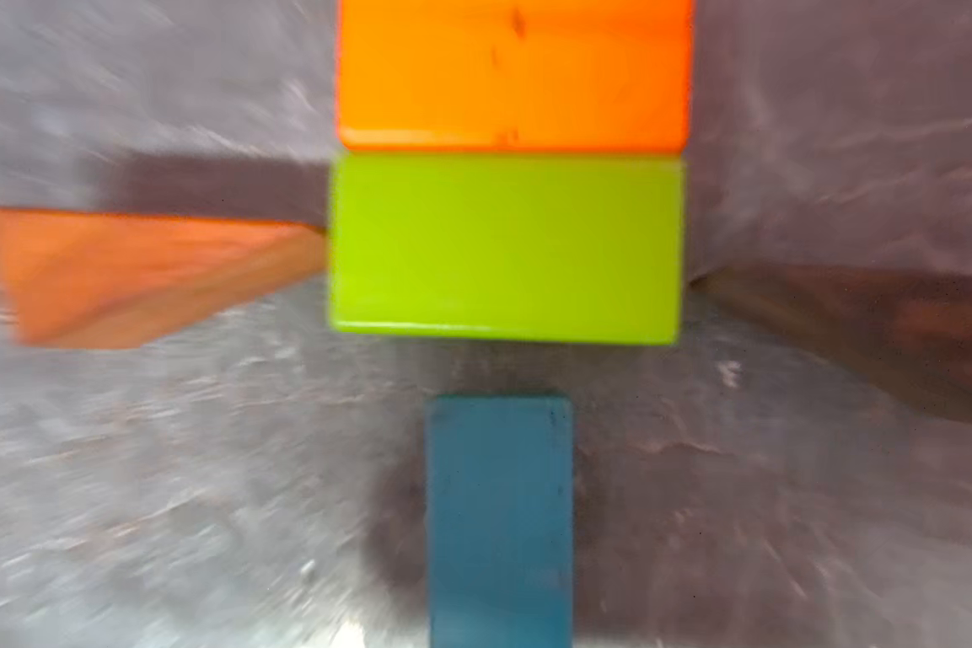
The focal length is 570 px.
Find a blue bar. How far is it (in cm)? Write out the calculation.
Location: (502, 589)
Edges: (429, 634), (571, 633)
Span in the image = √((571 − 429)² + (634 − 633)²) = 142 px
Actual span ≈ 2.9 cm
Distance from the camera = focal length × actual span / span in the image = 570 × 2.9 / 142 = 11.6 cm
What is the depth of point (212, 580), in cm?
13.5
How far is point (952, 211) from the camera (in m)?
0.121
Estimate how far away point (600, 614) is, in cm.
12.9
